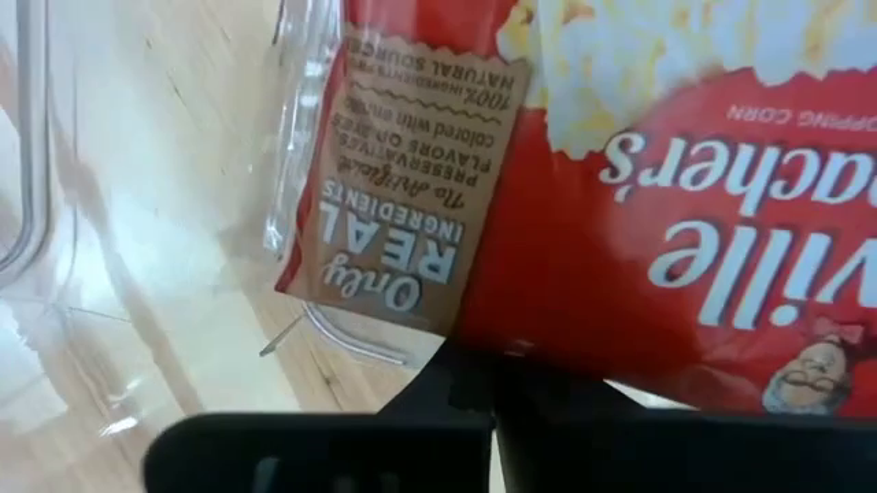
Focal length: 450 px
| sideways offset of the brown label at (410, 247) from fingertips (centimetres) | 1.7 to the left |
